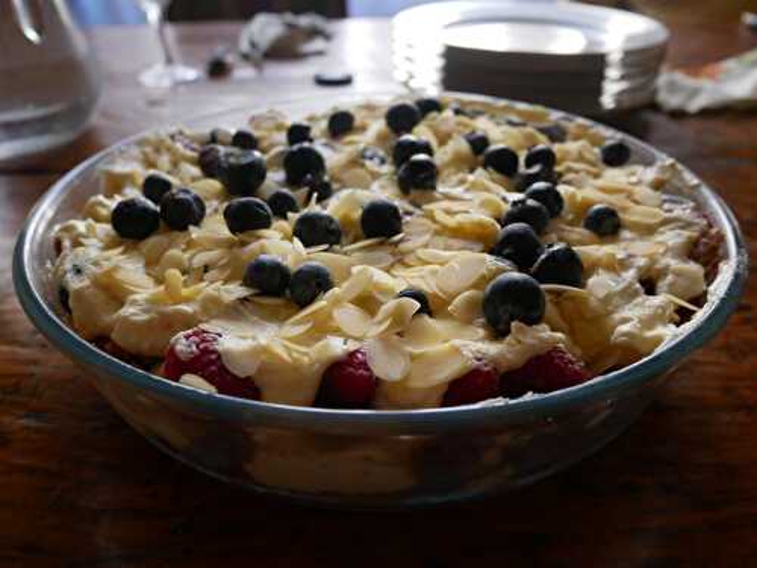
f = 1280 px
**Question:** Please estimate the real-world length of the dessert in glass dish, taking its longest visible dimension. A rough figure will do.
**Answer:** 20 centimetres

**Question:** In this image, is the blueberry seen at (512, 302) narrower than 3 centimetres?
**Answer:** yes

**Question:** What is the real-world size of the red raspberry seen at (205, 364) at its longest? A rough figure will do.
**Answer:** 3 centimetres

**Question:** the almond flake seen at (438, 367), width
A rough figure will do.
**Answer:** 1 centimetre

